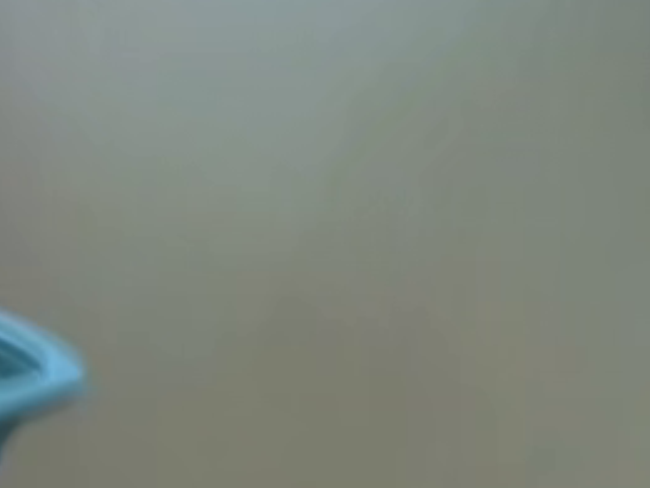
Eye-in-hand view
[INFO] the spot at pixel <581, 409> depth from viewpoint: 0.628 m
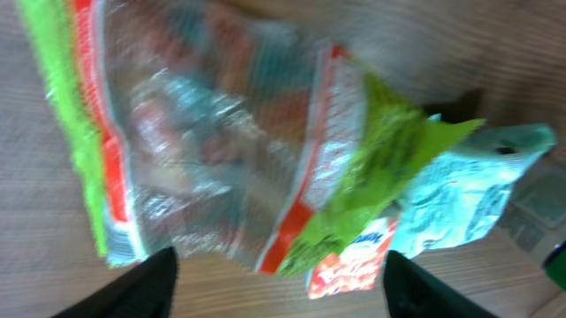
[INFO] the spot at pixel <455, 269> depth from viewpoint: 0.305 m
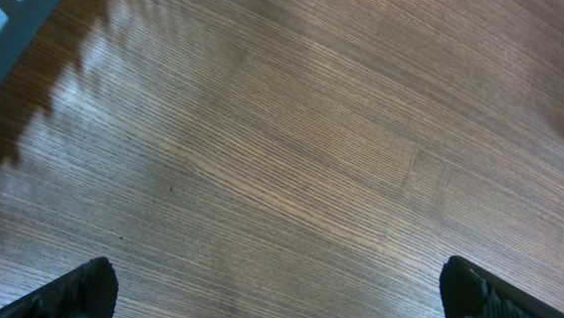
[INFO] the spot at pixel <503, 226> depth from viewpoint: 0.290 m
